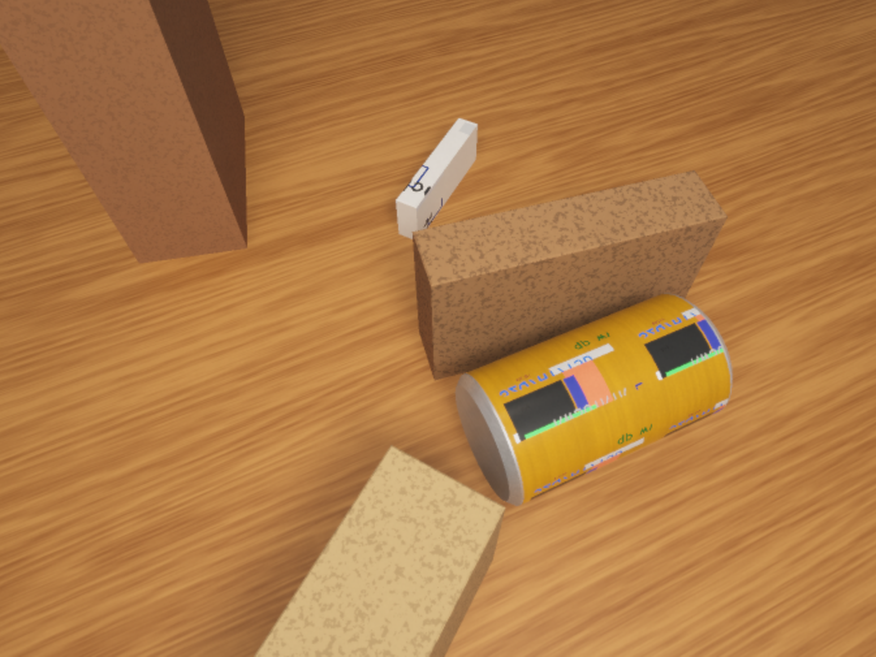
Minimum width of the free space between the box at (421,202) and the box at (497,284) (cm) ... 6.7cm
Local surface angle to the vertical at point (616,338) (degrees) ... 74°
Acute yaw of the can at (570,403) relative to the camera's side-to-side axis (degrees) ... 24°
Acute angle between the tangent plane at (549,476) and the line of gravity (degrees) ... 18°
